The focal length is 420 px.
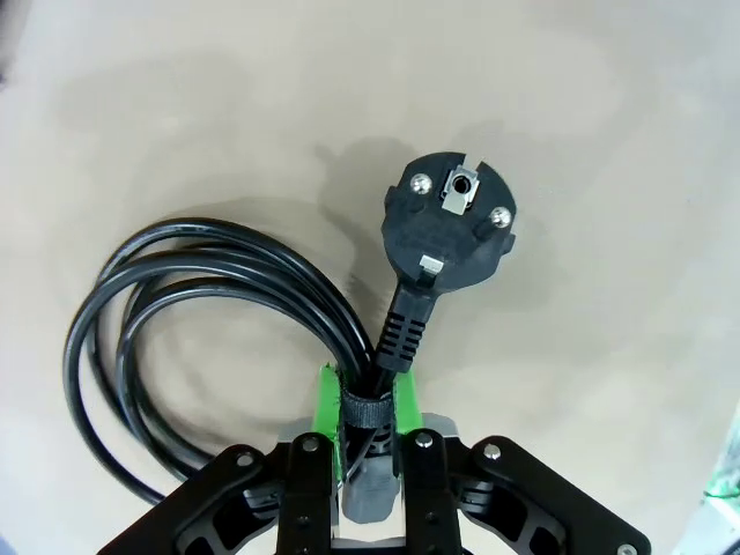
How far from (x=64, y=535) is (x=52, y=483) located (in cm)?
6.6

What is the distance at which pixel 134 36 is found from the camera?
0.119 m

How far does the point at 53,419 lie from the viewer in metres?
0.173

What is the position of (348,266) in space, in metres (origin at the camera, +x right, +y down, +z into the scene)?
(-0.007, -0.007, 0.154)

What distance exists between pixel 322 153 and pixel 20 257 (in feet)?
0.481

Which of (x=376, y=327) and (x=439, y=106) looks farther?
(x=376, y=327)

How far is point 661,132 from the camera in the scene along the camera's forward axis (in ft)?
0.462

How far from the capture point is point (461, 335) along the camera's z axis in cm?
16.6

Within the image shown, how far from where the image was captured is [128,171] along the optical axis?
13.7 centimetres

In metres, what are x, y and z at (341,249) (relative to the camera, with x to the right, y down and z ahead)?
(-0.010, -0.013, 0.152)

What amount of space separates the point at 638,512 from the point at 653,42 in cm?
29.1

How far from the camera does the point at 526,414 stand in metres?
0.182

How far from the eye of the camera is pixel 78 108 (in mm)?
126

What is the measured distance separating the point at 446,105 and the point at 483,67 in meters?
0.021

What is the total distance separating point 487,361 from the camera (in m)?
0.171
